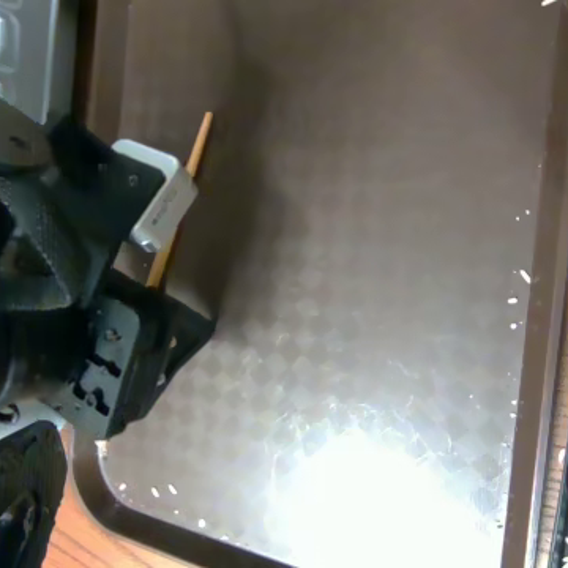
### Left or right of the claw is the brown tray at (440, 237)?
right

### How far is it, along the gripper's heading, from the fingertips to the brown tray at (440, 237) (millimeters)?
approximately 182 millimeters

